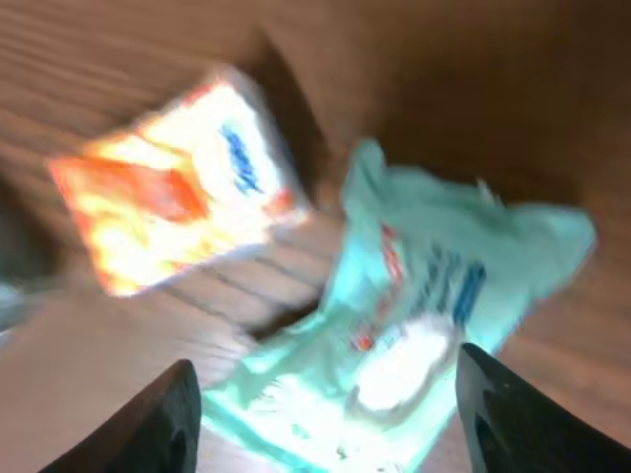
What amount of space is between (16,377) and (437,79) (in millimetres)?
219

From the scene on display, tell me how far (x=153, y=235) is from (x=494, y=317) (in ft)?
0.352

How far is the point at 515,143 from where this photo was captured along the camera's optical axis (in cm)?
14.2

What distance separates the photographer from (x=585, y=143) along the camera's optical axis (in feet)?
0.453

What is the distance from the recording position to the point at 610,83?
13.4 centimetres

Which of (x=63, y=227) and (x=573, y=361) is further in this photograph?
(x=63, y=227)

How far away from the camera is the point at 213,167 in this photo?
0.132 metres

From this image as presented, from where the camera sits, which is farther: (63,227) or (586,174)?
(63,227)

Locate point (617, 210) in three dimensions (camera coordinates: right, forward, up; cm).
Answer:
(9.9, 13.9, 0.8)

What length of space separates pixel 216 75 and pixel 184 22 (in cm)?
2.2

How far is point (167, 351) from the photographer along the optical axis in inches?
6.97

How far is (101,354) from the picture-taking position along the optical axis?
0.183 meters

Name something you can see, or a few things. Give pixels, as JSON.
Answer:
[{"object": "teal packet", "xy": [423, 330]}]

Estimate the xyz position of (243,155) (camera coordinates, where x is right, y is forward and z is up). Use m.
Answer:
(-0.022, 0.130, 0.025)

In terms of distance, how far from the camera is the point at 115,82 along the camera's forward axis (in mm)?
163

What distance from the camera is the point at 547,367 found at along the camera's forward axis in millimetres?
151

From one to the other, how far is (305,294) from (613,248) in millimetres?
107

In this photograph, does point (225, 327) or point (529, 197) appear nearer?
point (529, 197)
